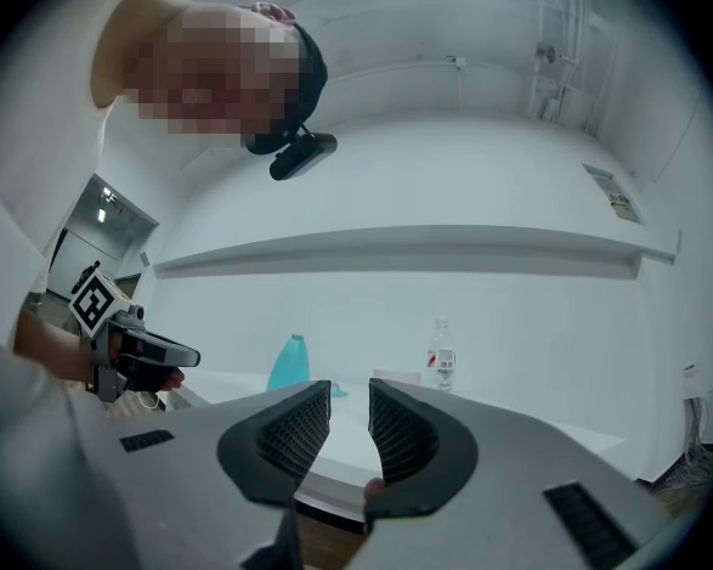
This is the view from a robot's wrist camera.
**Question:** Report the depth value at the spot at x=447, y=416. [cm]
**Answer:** Depth: 6.1 centimeters.

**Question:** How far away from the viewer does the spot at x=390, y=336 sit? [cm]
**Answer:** The spot at x=390, y=336 sits about 82.7 centimeters away.

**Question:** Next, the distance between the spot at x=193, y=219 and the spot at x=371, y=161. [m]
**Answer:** Straight line: 2.275 meters.

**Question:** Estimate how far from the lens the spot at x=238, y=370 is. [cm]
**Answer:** I'd say 95.6 centimeters.

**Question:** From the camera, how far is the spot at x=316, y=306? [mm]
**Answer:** Depth: 993 millimeters.

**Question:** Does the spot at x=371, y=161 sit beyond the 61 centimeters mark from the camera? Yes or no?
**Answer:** Yes

